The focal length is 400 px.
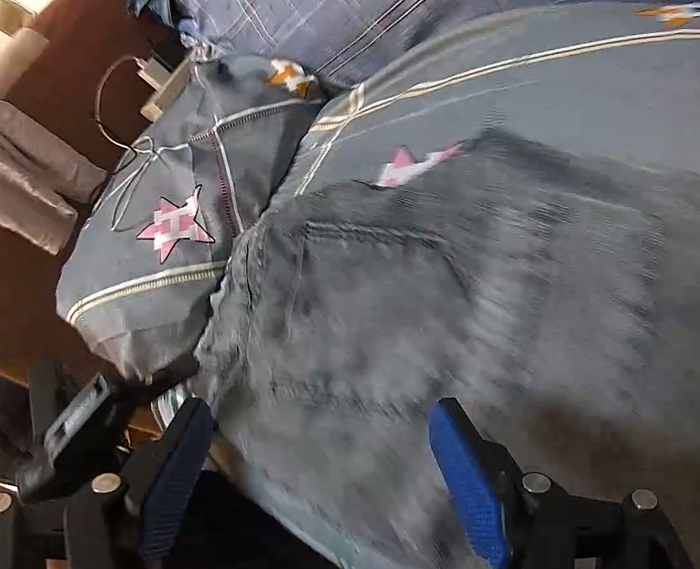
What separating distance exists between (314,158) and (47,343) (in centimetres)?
54.4

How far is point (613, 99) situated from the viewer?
0.199 m

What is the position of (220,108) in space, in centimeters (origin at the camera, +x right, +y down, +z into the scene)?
(-16.3, -22.8, 46.2)

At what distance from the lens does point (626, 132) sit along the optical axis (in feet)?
0.595

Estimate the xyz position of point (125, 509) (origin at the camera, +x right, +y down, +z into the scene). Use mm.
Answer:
(-45, 46, 63)

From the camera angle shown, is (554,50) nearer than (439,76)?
Yes

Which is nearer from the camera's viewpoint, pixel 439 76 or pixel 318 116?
pixel 439 76

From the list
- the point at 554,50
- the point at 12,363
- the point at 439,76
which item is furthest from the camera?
the point at 12,363

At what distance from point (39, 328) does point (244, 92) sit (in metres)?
0.510

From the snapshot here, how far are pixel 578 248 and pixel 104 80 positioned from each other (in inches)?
28.99

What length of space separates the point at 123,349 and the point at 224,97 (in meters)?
0.340

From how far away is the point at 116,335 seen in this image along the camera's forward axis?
386 millimetres

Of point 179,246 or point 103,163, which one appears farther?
point 103,163

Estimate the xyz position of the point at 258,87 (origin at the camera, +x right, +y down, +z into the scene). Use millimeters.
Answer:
(-118, -265, 480)

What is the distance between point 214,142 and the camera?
0.458 metres

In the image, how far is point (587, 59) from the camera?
0.232 m

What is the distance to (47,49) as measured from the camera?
46.2 cm

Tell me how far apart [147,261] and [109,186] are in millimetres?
250

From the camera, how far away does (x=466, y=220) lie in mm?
202

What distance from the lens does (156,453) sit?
0.081m

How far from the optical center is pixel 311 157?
458mm

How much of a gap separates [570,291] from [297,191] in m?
0.332

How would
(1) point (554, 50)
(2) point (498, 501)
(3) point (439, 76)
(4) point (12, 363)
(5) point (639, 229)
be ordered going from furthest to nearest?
1. (4) point (12, 363)
2. (3) point (439, 76)
3. (1) point (554, 50)
4. (5) point (639, 229)
5. (2) point (498, 501)
